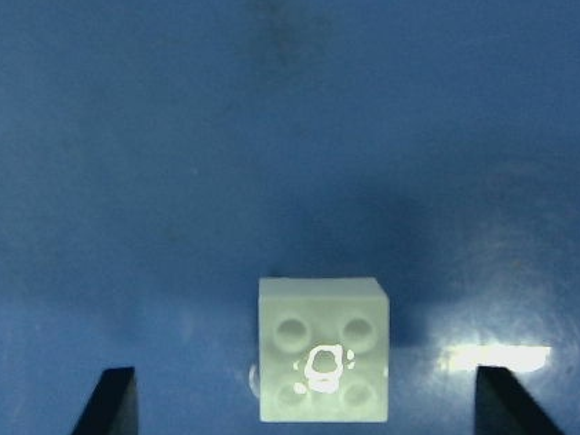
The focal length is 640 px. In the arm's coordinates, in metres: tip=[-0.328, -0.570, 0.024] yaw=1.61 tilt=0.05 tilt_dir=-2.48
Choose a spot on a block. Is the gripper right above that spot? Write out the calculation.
Block: at (321, 324)
Spot straight below the gripper: (308, 371)
Offset right in the picture ≈ 0.003 m
Offset up in the picture ≈ 0.012 m
Picture right, in the arm's axes = (cos(yaw), sin(yaw)) = (cos(1.61), sin(1.61)) = (-0.039, 0.999)
Picture up, in the arm's axes = (-sin(yaw), cos(yaw)) = (-0.999, -0.039)
Move = offset right · picture right + offset up · picture up = 0.003 · (-0.039, 0.999) + 0.012 · (-0.999, -0.039) = (-0.012, 0.003) m
Goal = tip + move = (-0.328, -0.570) + (-0.012, 0.003) = (-0.340, -0.567) m
Distance to move = √((-0.012)² + 0.003²) = 0.012 m
Lined up (within 0.02 m)? 0.012 < 0.02, so yes
